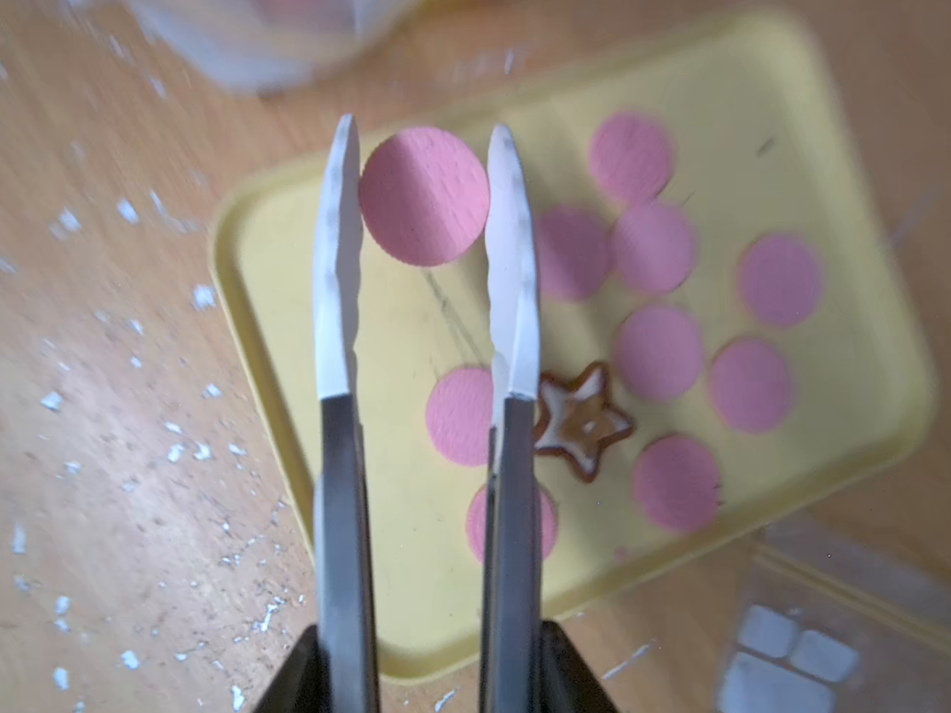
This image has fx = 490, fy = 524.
> which way does the yellow tray at (830, 130) need to move to get to the brown star cookie at (582, 420)? left or right?
Left.
> is the yellow tray at (830, 130) down or up from the brown star cookie at (582, 420) in the frame
Up.
> gripper goes 3.6 in forward, fingertips past the yellow tray at (830, 130)? Answer yes or no.
No.
